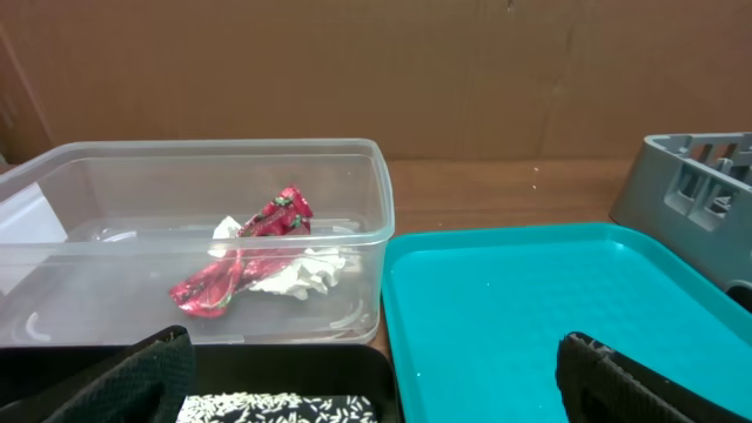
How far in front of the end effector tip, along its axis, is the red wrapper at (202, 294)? 14.7 cm
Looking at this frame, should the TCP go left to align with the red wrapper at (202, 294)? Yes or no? Yes
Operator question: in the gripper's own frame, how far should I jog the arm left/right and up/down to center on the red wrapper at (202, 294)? 12.4 cm to the left, 10.0 cm down
